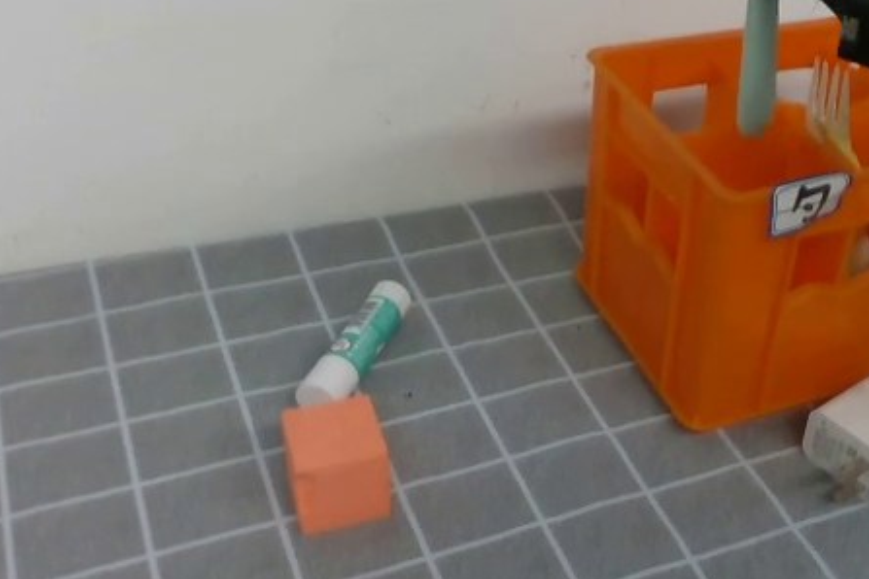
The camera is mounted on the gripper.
Query: will need to grip the orange cube seen at (333,440), how wide is it
Options: 4 cm | 2 cm | 1 cm
Result: 4 cm
Query: Tell me the distance between the pale greenish handle seen at (757,35) and the orange cube seen at (333,440).
Options: 23 cm | 37 cm
Result: 23 cm
Query: Depth reading at the orange cube seen at (333,440)?
Options: 95 cm | 47 cm
Result: 47 cm
